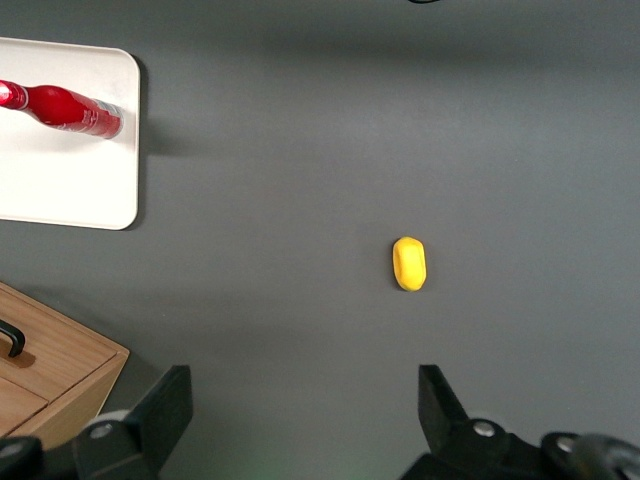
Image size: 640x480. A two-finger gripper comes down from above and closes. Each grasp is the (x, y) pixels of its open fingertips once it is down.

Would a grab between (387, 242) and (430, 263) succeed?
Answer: Yes

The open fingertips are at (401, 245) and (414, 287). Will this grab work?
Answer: No

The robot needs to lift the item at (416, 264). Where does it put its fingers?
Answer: [[386, 264], [428, 259]]

